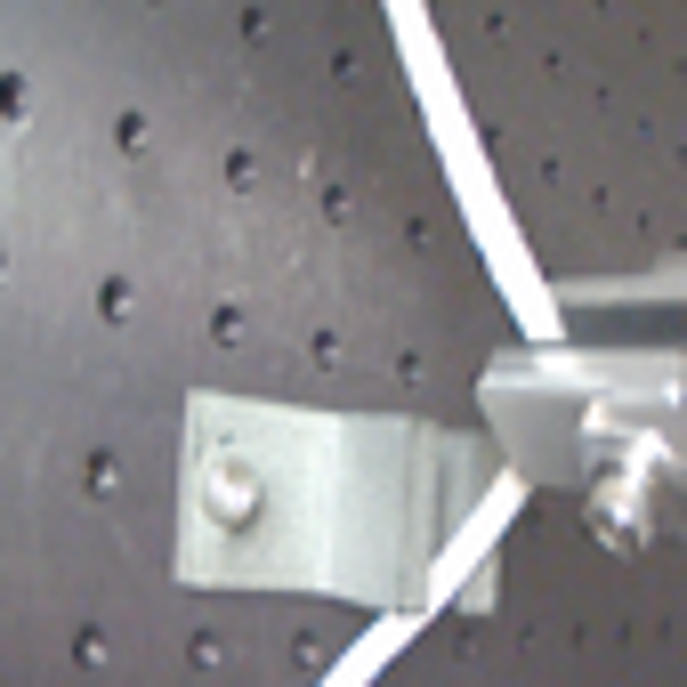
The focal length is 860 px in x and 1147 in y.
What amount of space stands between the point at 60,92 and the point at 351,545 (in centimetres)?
8.9

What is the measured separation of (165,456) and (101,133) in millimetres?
48

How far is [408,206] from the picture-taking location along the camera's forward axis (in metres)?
0.203

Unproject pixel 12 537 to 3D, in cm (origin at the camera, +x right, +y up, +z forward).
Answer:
(-5.9, -2.6, 14.4)

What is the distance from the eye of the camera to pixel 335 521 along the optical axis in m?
0.181

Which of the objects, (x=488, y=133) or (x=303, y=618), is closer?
(x=303, y=618)

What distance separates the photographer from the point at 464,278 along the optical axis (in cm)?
21.3

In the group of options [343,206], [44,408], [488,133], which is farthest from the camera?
[488,133]

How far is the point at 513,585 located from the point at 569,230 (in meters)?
0.077

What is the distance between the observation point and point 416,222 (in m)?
0.207

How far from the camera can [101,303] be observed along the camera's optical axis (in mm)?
162

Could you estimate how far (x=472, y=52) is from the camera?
21.8cm

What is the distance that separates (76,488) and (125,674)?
29 millimetres

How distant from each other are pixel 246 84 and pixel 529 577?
123mm

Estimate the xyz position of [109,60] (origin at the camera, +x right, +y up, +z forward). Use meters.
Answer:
(-0.045, 0.041, 0.158)

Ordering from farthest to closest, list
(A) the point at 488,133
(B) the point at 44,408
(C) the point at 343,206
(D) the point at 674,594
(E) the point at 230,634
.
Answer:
(D) the point at 674,594, (A) the point at 488,133, (C) the point at 343,206, (E) the point at 230,634, (B) the point at 44,408

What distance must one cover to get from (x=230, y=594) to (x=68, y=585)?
0.114 ft

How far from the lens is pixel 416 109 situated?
0.205 meters

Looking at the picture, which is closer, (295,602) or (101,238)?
(101,238)

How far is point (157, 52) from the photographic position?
164 mm

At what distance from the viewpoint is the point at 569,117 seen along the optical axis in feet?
0.796

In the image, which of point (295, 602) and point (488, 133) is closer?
point (295, 602)

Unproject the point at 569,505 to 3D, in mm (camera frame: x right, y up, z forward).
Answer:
(64, -34, 236)
